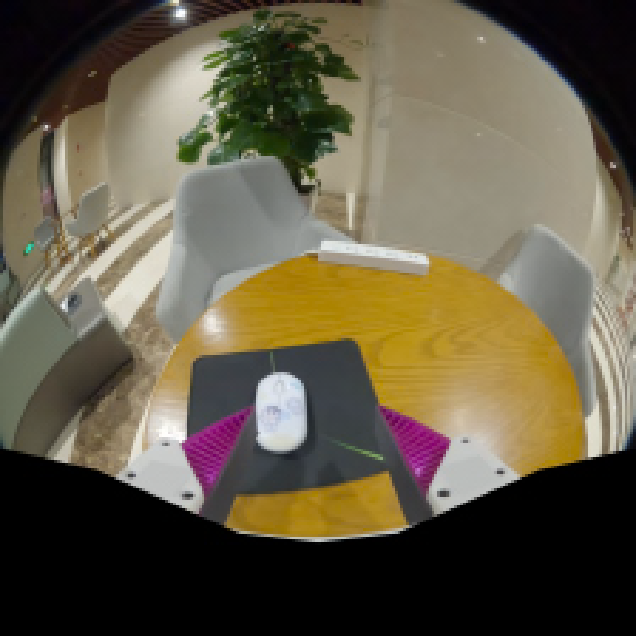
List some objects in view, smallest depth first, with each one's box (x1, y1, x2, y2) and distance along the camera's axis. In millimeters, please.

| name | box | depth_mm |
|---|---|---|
| black mouse pad | [187, 341, 389, 494] | 257 |
| white computer mouse | [256, 372, 307, 454] | 269 |
| white power strip | [318, 241, 429, 275] | 501 |
| gray chair | [156, 156, 352, 341] | 936 |

